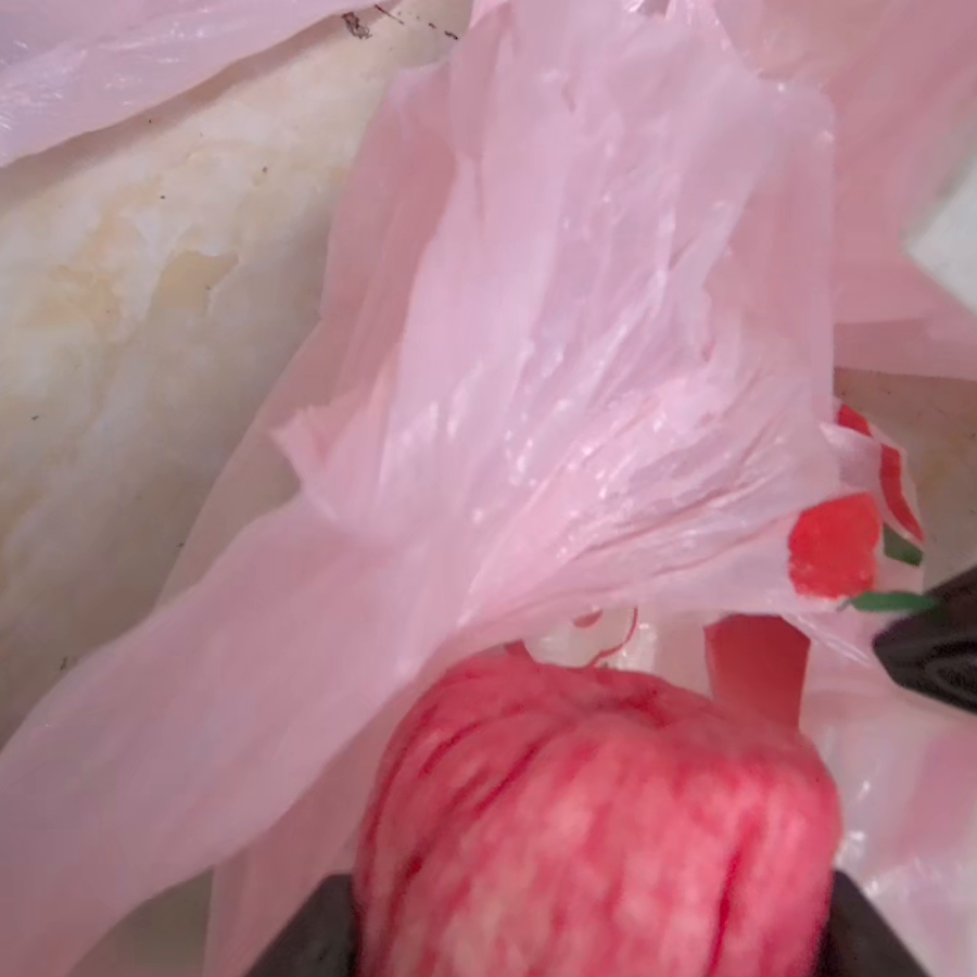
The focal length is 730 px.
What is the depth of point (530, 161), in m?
0.107
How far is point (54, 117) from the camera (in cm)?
26.7
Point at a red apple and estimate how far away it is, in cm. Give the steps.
Position in the image: (596, 761)
Edges: (354, 887), (832, 887)
Size in the image = 832 - 354 = 478 px
True size: about 5.2 cm
Depth = focal length * true size / size in the image = 730 * 5.2 / 478 = 7.9 cm
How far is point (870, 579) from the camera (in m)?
0.153
